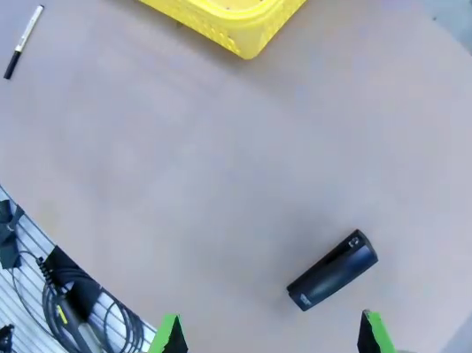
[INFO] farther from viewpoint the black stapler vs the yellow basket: the black stapler
